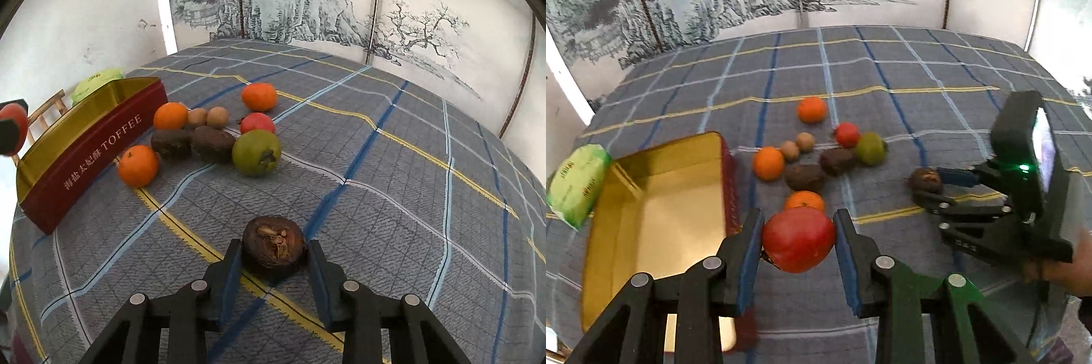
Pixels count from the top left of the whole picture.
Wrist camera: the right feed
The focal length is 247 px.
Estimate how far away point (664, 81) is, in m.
0.512
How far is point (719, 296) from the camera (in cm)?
6.2
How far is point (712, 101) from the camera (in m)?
0.415
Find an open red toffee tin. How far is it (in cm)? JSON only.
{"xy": [652, 214], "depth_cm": 26.7}
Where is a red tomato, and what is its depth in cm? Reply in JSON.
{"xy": [798, 238], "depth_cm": 9.7}
